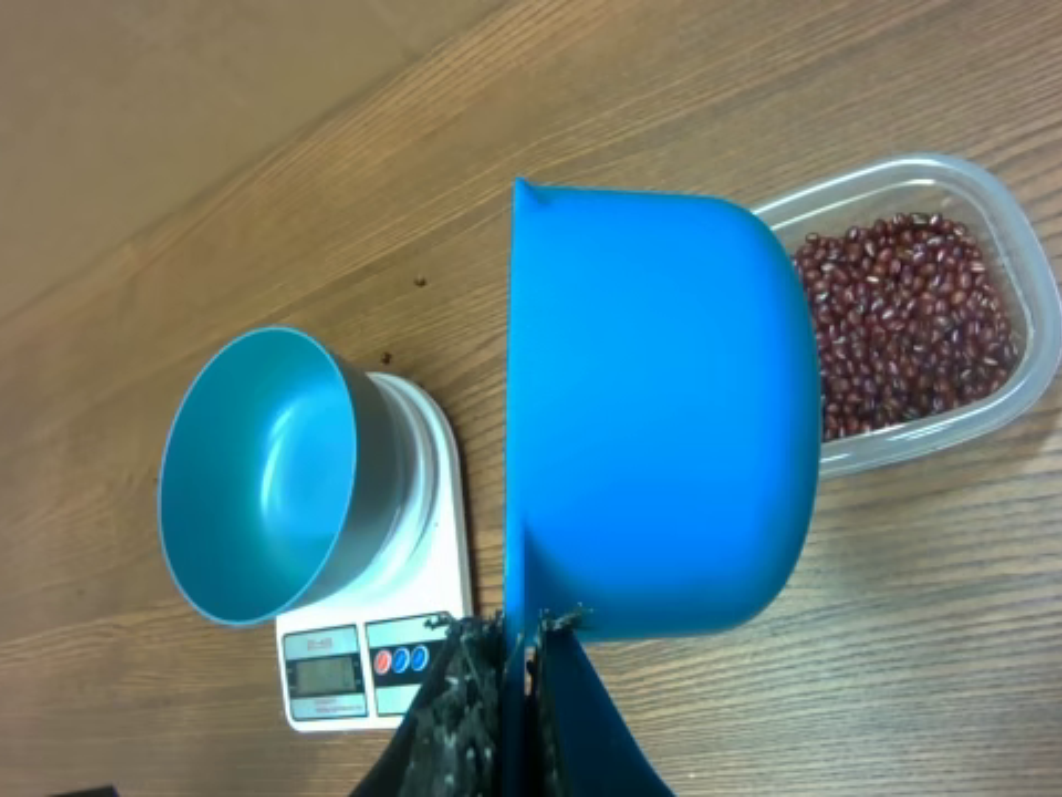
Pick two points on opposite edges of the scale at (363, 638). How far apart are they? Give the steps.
Physical span ~ 20.4 cm
Opposite edges: (331, 729), (445, 419)
Apparent span = sqrt((445 - 331)**2 + (729 - 419)**2) = 330 px
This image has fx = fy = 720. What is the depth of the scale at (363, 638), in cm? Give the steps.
Depth = focal length * physical span / apparent span = 720 * 20.4 / 330 = 44.5 cm
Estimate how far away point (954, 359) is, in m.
0.28
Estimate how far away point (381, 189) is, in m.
0.55
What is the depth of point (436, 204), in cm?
51.1
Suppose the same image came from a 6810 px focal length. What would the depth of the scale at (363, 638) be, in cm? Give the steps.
Depth = focal length * physical span / apparent span = 6810 * 20.4 / 330 = 421.0 cm
